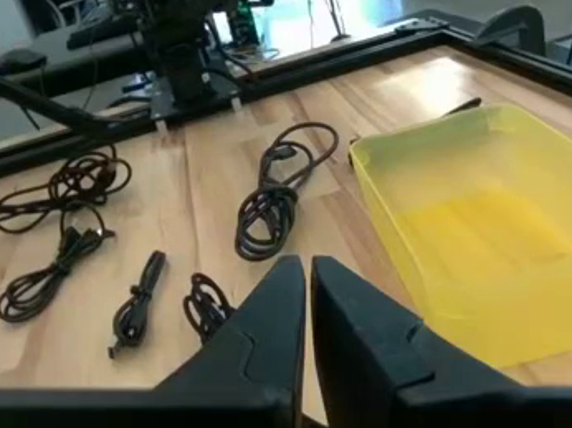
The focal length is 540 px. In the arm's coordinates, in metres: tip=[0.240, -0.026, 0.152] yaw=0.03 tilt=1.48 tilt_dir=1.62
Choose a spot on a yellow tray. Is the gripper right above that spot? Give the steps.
Yellow tray: at (534, 240)
Where the gripper would land: below the picture
Error right in the picture: about 0.140 m
Error up in the picture: about 0.217 m
Picture right, in the arm's axes = (cos(yaw), sin(yaw)) = (cos(0.03), sin(0.03)) = (1.000, 0.030)
Picture up, in the arm's axes = (-sin(yaw), cos(yaw)) = (-0.030, 1.000)
Move = error right * picture right + error up * picture up = 0.140 * (1.000, 0.030) + 0.217 * (-0.030, 1.000) = (0.133, 0.221) m
New position = tip + move = (0.240, -0.026) + (0.133, 0.221) = (0.373, 0.195) m
Distance to move = sqrt(0.133^2 + 0.221^2) = 0.258 m
Lined up (within 0.02 m)? 0.258 >= 0.02, so no
